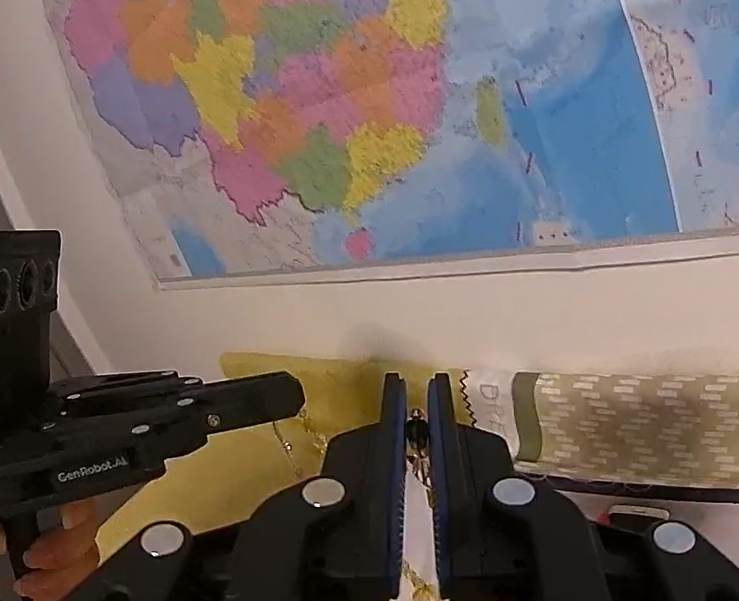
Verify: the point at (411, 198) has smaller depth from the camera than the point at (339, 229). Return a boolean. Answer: true
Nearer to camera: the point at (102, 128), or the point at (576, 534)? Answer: point at (576, 534)
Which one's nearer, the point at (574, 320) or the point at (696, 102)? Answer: point at (696, 102)
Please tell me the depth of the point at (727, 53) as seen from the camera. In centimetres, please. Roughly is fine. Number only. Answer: 21
